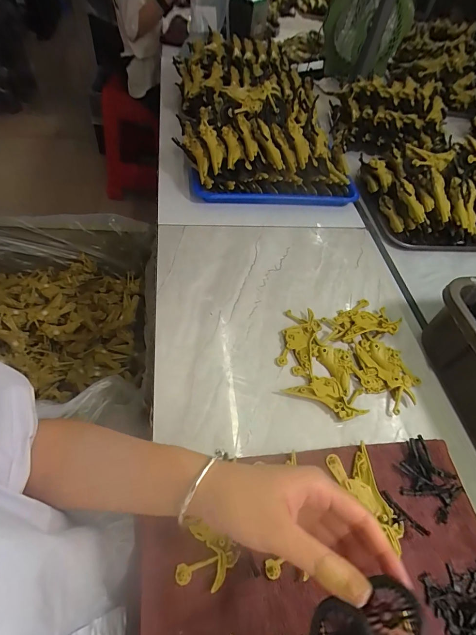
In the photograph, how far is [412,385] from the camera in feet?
1.396

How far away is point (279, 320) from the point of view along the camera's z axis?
0.480 metres

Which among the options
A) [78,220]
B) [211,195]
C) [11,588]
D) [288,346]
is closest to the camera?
[11,588]

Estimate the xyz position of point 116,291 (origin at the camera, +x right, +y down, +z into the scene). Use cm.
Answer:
(-28.9, -6.1, 77.6)

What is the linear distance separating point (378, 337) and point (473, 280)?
0.136 m

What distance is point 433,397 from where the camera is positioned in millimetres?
433

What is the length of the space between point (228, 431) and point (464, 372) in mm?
317

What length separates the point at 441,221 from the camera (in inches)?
21.80

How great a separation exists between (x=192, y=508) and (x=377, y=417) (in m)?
0.275

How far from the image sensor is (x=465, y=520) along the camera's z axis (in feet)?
1.117

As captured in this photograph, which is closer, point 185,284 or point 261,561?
point 261,561

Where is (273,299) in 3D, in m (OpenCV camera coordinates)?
(0.055, -0.028, 0.502)

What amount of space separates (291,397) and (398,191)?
41.9 centimetres

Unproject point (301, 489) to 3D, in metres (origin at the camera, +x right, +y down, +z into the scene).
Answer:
(0.042, 0.114, 0.217)

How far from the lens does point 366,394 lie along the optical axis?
0.423m

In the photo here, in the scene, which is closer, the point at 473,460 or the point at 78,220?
the point at 473,460

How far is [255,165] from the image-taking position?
1.879ft

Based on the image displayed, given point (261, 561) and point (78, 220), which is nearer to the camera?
point (261, 561)

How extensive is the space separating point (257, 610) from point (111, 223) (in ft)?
2.209

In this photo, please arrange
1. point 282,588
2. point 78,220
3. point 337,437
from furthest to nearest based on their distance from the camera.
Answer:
point 78,220
point 337,437
point 282,588

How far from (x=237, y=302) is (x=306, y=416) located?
7.45 inches

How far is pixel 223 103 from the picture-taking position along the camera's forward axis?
0.596 metres

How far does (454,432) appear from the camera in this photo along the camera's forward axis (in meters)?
0.413
